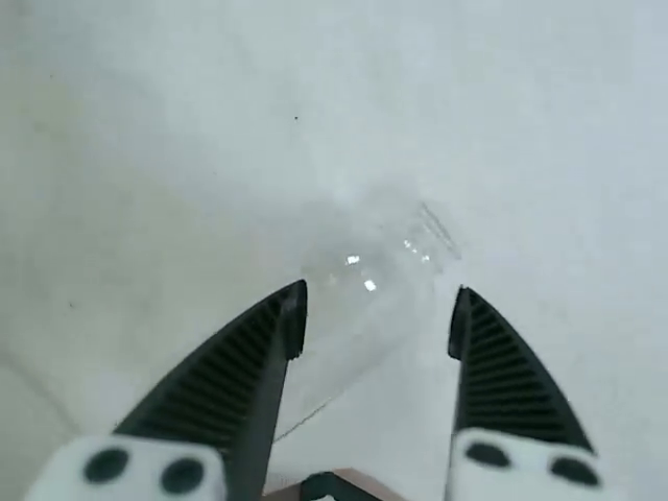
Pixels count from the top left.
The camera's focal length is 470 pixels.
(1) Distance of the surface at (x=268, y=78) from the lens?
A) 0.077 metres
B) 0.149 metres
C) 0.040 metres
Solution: B
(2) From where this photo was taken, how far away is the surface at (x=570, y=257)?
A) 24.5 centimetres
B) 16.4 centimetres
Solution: B
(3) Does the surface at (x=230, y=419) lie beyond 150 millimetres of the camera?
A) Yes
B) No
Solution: B
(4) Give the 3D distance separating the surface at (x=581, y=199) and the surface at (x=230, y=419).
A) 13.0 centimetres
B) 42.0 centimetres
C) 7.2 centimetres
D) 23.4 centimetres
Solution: A
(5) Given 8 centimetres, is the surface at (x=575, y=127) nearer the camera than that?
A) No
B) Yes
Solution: A
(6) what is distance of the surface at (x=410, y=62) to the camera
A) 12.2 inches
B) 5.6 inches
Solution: B
